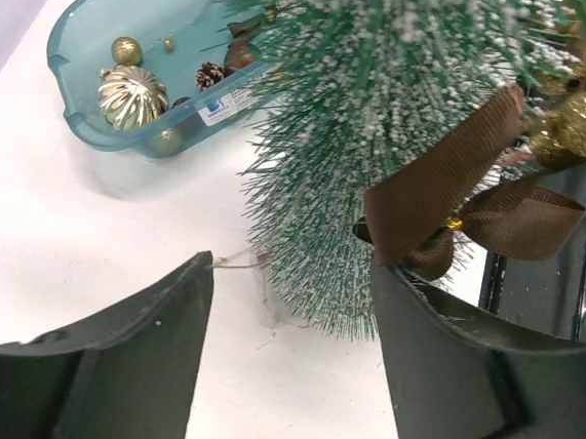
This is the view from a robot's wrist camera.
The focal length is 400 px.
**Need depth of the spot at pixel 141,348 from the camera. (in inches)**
It's roughly 3.2 inches from the lens.

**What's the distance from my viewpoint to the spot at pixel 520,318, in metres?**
About 0.328 metres.

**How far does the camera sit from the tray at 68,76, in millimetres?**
The tray at 68,76 sits about 461 millimetres away.

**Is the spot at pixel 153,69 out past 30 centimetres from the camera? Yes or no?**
Yes.

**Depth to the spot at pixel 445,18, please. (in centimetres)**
Its depth is about 11.2 centimetres.

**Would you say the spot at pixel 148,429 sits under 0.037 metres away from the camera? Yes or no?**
No.

